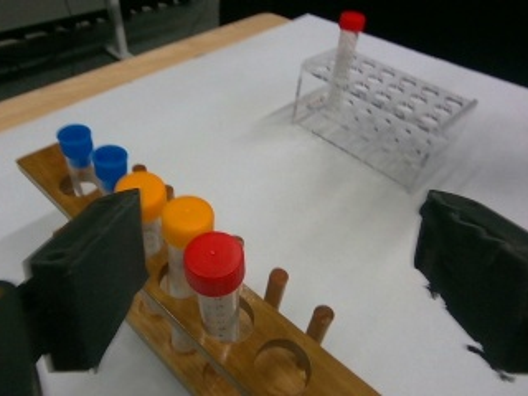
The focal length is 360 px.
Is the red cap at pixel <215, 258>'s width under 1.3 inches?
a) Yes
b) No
a)

